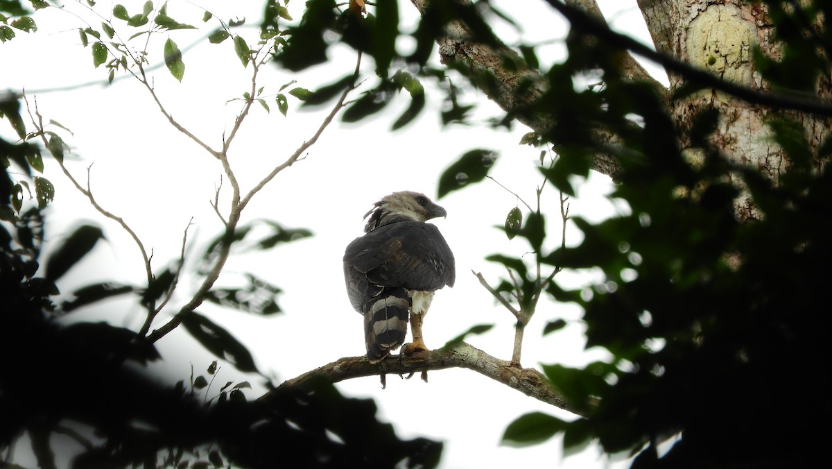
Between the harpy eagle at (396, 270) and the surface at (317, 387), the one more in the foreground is the surface at (317, 387).
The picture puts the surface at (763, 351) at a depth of 2.0 m.
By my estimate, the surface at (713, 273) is 2.0 m from the camera.
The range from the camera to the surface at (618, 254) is 2.1 m.
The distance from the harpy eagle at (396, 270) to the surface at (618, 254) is 2.5 m.
